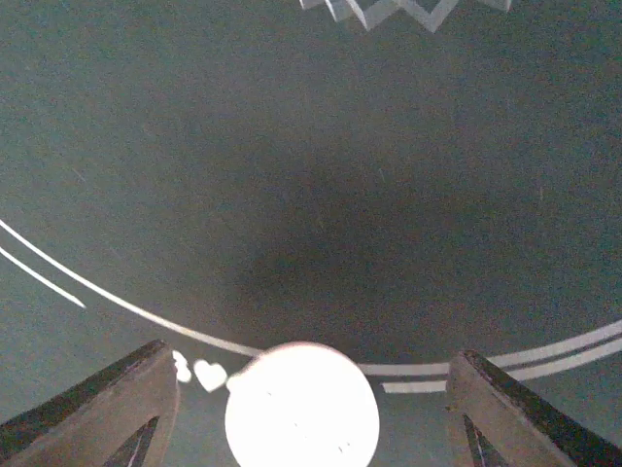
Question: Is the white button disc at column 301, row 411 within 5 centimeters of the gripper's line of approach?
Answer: Yes

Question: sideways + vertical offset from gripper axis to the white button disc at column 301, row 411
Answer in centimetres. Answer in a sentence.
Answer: The alignment correction needed for the white button disc at column 301, row 411 in the gripper frame is 0.4 centimeters to the left and 2.9 centimeters down.

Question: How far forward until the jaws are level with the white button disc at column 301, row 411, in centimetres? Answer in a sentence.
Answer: Only counting the approach direction, the white button disc at column 301, row 411 is forward of the fingertip plane by 1.0 centimeters.

